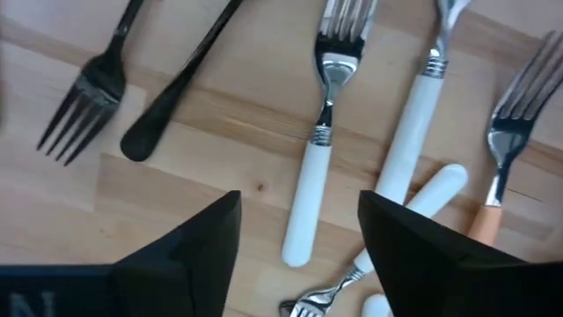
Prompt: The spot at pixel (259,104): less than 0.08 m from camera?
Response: no

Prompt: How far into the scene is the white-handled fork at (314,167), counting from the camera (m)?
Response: 0.159 m

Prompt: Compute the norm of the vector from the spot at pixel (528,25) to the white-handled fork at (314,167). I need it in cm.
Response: 12.3 cm

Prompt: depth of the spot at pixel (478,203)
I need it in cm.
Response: 17.0 cm

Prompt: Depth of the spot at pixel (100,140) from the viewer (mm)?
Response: 163 mm

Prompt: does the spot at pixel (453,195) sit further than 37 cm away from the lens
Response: no

